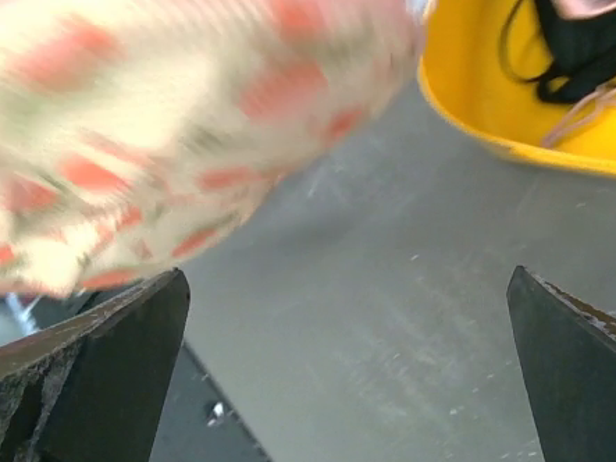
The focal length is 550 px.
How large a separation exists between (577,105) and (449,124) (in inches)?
3.65

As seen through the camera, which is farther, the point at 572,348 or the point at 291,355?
the point at 291,355

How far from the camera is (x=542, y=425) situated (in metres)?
0.122

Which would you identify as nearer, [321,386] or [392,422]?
[392,422]

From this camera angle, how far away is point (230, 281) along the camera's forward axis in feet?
1.550

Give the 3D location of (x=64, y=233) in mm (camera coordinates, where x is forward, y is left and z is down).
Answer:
(192, 82, 1)

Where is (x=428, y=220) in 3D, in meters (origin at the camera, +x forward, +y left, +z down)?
(0.403, -0.091, -0.008)

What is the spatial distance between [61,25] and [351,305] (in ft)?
1.041

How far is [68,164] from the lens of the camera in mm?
169

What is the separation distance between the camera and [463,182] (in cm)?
39.5

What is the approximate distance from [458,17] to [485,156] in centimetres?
10.3

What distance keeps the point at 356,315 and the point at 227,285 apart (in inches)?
4.71

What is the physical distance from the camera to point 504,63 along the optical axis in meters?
0.384

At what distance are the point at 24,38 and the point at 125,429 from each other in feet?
0.319

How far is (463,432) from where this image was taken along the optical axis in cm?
37.3

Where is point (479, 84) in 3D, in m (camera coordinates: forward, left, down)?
(0.382, -0.124, -0.107)

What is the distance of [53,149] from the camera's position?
165mm

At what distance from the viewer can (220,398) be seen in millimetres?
459

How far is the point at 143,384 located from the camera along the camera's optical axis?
0.407ft

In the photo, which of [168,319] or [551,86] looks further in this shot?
[551,86]

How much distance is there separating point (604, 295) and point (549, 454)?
26.8 cm

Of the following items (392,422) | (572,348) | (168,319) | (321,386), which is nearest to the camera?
(572,348)

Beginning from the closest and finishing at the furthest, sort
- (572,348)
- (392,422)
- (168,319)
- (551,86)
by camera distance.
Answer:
1. (572,348)
2. (168,319)
3. (551,86)
4. (392,422)
